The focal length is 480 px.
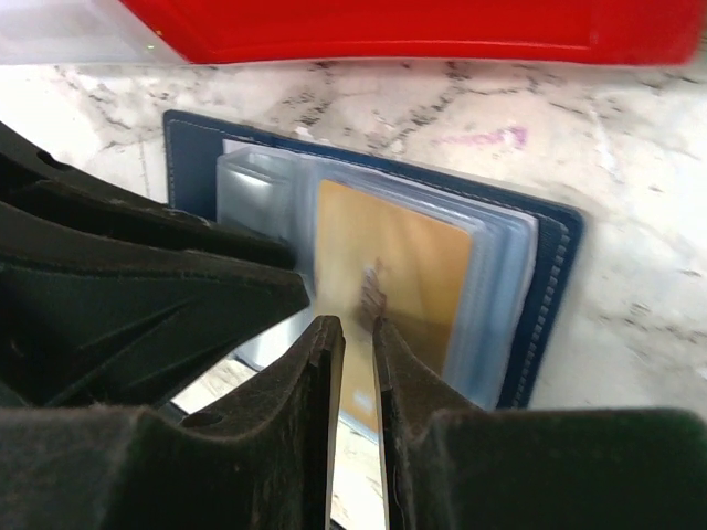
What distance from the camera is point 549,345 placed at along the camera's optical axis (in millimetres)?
134

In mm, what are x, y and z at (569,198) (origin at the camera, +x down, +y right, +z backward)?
(-17, 55, -118)

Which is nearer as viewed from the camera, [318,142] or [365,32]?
[365,32]

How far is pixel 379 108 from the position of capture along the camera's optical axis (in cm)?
14.0

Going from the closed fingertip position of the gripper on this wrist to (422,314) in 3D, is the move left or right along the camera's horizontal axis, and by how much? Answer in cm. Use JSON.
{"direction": "right", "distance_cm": 2.0}

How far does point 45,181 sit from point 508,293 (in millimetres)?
129

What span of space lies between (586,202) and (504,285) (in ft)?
0.098

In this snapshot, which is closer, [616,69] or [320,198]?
[616,69]

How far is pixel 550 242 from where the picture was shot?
0.121m

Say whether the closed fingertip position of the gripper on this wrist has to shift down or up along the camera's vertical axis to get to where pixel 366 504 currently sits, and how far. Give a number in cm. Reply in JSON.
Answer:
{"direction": "down", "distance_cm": 8.6}

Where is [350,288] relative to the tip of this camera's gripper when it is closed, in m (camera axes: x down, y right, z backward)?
(-0.012, -0.002, -0.009)

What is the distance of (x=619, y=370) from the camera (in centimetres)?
12.5

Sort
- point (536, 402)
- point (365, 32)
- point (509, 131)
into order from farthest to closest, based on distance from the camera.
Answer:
1. point (536, 402)
2. point (509, 131)
3. point (365, 32)

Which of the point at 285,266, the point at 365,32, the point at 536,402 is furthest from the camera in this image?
the point at 285,266

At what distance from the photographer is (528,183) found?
12.3 cm

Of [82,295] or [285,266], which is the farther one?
[285,266]

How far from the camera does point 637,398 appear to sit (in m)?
0.125

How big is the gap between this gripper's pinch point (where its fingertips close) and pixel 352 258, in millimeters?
22

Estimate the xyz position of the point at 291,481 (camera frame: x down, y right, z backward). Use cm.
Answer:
(3.0, -0.9, -6.7)

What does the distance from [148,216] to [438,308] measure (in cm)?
9.1

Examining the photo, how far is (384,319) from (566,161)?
0.065 meters

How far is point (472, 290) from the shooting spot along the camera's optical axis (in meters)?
0.134

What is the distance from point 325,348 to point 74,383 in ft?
0.240

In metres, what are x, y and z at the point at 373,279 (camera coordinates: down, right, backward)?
(0.005, 0.007, -0.152)

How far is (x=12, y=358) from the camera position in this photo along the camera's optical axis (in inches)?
4.80

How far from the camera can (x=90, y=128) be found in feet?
0.758

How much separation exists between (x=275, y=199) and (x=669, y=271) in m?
0.119
